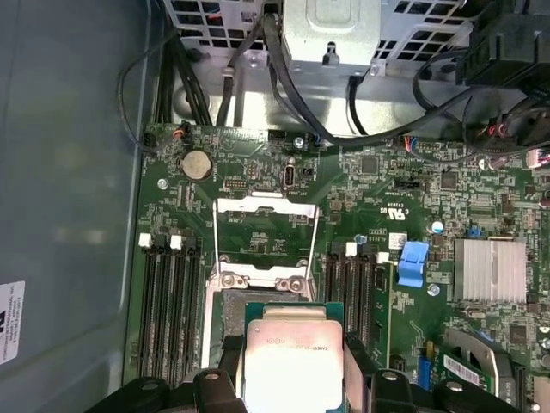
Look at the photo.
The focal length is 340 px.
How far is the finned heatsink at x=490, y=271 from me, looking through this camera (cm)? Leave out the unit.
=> 22.9
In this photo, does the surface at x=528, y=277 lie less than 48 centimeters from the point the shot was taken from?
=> Yep.
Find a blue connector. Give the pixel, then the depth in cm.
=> x=412, y=262, 23.6 centimeters
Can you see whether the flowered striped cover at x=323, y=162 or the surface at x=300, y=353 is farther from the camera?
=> Not in the image.
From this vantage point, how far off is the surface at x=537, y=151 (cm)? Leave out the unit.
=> 24.2
